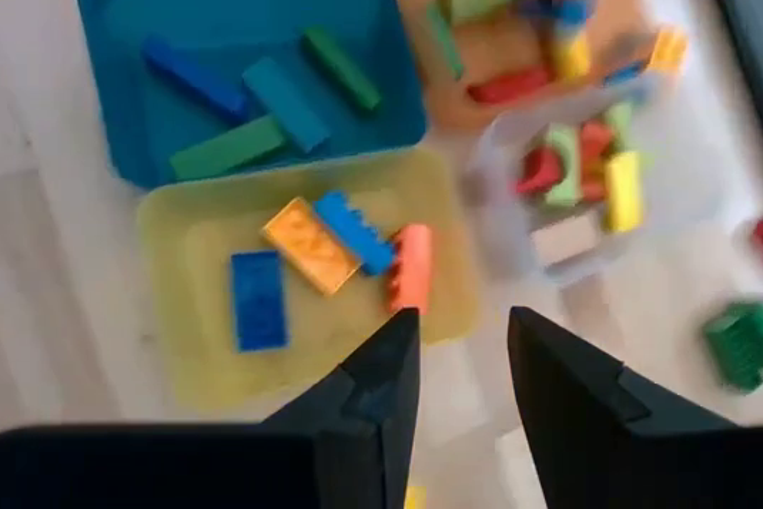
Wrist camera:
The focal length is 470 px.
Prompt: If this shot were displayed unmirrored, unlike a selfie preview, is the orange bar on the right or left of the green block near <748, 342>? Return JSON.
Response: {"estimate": "left"}

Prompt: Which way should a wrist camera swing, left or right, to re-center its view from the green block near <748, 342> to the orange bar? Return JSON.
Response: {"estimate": "left"}

